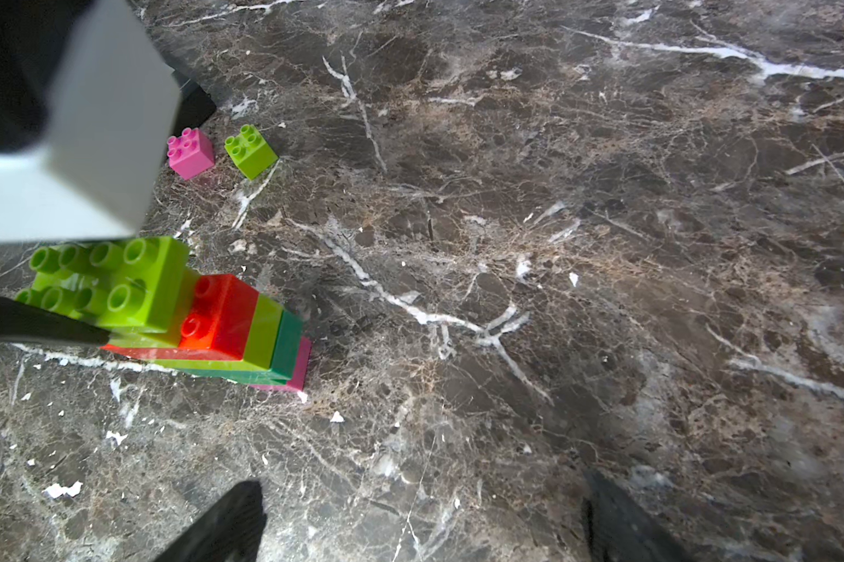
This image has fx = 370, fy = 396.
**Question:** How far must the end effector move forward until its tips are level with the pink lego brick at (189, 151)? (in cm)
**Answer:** approx. 28.4 cm

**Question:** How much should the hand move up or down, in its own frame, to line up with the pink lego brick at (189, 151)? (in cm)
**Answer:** up by 4.1 cm

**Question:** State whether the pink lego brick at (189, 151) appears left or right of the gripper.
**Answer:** left

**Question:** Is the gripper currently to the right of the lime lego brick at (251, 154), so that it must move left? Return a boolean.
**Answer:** true

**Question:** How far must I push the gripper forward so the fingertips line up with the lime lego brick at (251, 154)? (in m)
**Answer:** approx. 0.262 m

